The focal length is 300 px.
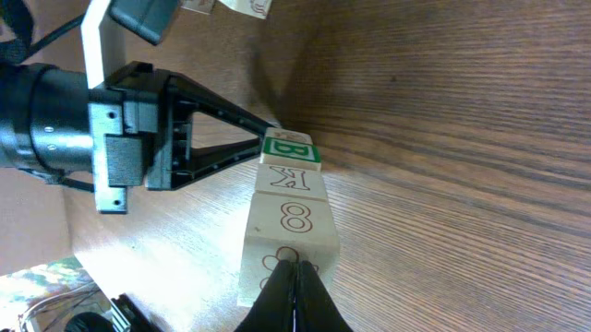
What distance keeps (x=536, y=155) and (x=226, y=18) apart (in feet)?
0.748

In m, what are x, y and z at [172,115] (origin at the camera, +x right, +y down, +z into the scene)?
(-0.066, -0.027, 0.165)

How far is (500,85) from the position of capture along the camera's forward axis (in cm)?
13.2

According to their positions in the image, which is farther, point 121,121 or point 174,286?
point 174,286

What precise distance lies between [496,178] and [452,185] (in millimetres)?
19

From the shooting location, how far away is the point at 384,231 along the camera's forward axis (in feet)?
0.587

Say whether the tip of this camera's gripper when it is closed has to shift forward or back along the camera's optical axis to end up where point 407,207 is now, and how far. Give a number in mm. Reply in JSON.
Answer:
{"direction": "forward", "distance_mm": 73}

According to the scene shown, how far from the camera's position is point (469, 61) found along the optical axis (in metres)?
0.138

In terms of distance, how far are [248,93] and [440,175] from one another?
0.153 m

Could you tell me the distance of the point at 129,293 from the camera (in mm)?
501

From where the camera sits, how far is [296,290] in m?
0.080

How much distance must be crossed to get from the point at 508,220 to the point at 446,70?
0.076 metres

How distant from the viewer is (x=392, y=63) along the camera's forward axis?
0.162 metres

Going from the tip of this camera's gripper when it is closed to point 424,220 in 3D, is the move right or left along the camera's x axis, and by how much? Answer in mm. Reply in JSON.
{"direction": "right", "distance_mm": 72}

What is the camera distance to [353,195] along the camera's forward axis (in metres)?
0.189

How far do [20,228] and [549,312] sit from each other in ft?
2.987

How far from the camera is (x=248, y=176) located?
0.831ft

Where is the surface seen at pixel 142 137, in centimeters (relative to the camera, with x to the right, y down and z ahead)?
(-7.4, -1.3, 14.7)

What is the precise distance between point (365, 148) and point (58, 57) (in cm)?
66.5

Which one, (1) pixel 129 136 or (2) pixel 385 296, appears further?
(2) pixel 385 296

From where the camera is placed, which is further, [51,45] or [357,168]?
[51,45]

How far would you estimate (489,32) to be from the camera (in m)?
0.132

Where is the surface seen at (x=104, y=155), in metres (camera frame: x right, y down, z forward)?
(-0.089, -0.005, 0.141)

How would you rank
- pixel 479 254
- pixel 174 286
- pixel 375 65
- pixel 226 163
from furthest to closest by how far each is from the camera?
pixel 174 286 > pixel 226 163 > pixel 375 65 > pixel 479 254

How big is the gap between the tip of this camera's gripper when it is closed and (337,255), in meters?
0.016

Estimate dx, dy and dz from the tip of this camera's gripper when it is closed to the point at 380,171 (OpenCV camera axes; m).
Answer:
(0.052, -0.031, 0.080)

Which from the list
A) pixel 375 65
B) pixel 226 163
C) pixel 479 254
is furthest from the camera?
pixel 226 163
